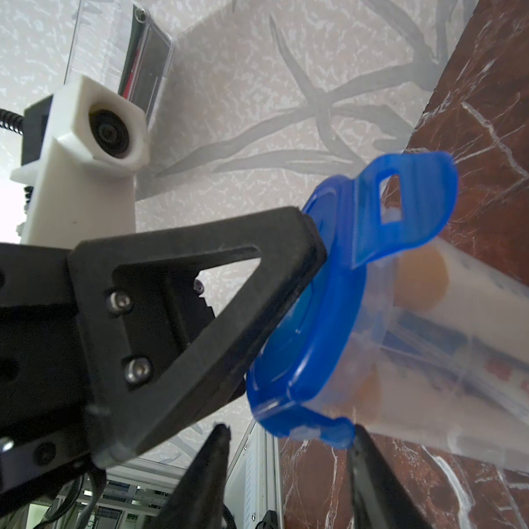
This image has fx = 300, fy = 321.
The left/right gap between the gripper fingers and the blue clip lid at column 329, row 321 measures 1.1 centimeters to the right.
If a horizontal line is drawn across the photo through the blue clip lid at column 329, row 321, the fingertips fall below it.
